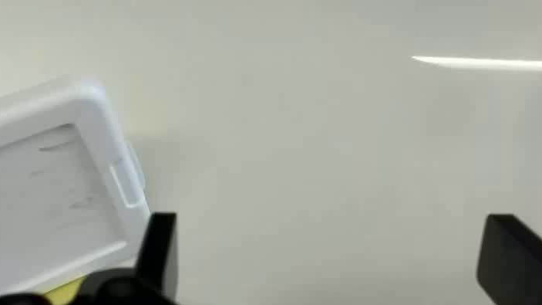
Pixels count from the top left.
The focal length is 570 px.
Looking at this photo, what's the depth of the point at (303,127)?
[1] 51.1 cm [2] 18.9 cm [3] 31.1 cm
1
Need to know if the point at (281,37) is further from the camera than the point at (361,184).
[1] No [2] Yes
1
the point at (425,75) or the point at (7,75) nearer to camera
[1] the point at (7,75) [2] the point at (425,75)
1
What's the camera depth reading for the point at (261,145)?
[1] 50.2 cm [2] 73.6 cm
1
